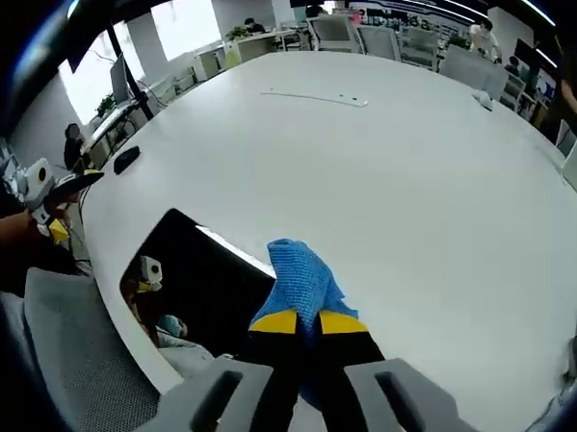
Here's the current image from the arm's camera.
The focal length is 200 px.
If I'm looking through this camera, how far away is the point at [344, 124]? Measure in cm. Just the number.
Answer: 33.0
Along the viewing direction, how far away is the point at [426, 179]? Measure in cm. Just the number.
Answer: 23.3
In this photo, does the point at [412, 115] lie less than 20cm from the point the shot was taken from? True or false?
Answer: false
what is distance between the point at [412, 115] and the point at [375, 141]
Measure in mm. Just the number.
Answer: 158
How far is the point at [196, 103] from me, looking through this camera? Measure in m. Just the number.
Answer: 0.568
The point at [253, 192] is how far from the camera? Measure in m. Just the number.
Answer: 0.264
